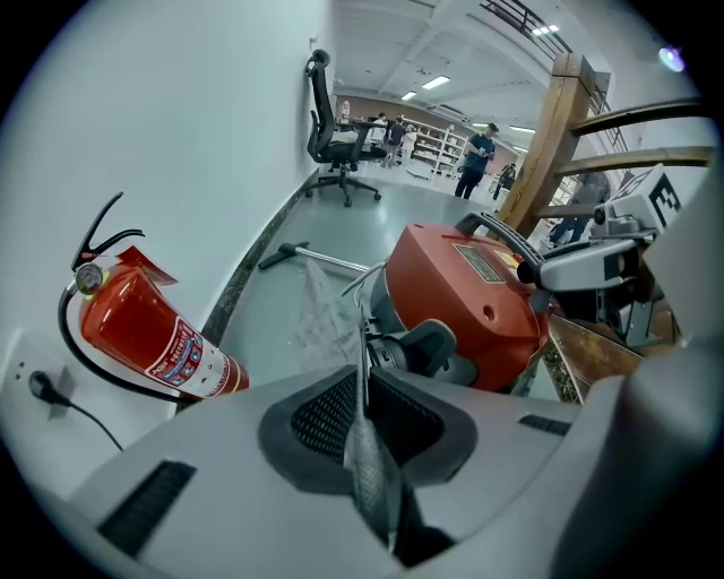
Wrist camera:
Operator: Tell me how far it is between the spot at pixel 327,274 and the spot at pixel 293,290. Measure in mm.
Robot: Looks like 153 mm.
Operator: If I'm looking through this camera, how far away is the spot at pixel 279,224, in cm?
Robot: It's roughly 91.5 cm from the lens.
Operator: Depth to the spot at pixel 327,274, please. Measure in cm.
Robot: Somewhere near 69.8 cm.
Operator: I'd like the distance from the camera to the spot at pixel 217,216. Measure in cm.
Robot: 40.7 cm from the camera.
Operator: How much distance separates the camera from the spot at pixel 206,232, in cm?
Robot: Roughly 36.9 cm.
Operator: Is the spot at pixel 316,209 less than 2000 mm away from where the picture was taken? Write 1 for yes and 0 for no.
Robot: 1
